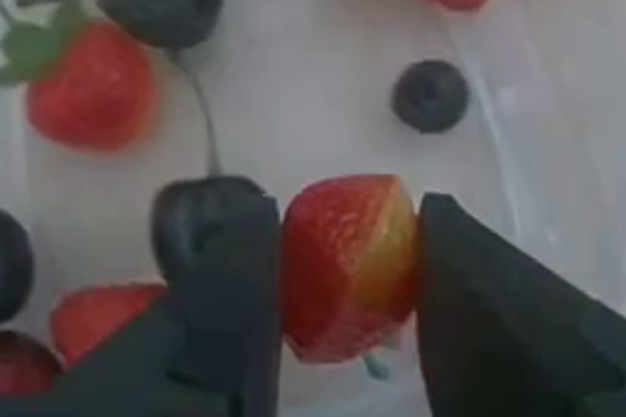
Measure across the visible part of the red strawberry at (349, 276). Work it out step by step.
True span ≈ 2.3 cm
Edges: (349, 175), (349, 359)
Span in pixels = 359 - 175 = 184 px
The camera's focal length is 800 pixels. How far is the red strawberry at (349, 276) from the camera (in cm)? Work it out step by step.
Distance from the camera = focal length * true span / span in pixels = 800 * 2.3 / 184 = 10.0 cm
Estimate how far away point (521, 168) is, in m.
0.172
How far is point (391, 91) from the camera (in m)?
0.168
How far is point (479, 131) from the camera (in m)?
0.173
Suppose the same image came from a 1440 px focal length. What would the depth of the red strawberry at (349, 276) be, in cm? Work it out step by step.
Distance from the camera = focal length * true span / span in pixels = 1440 * 2.3 / 184 = 18.0 cm
